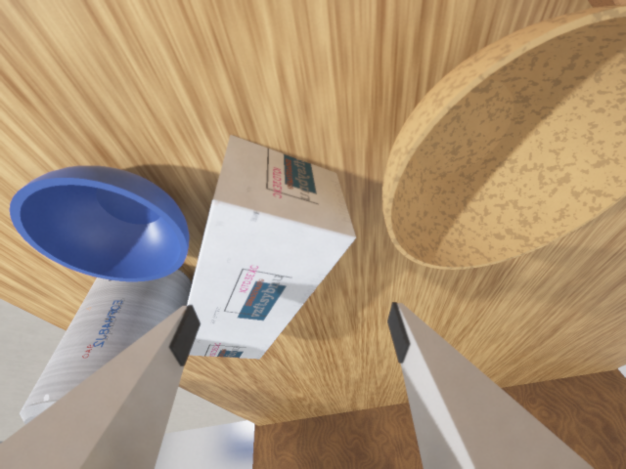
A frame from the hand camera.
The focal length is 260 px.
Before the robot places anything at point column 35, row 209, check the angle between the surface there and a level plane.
About 77°.
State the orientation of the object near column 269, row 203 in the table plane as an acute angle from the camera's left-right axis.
About 65°.
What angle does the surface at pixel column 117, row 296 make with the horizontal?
About 90°.
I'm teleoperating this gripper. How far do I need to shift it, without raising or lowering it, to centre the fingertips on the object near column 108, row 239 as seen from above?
About 0.11 m.
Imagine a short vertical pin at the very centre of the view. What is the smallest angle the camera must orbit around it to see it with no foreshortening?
About 44°.
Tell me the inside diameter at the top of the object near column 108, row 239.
About 0.08 m.
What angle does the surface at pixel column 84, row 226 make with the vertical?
About 39°.
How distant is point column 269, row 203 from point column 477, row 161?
About 0.15 m.
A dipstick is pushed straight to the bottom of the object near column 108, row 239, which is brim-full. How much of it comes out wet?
About 0.03 m.
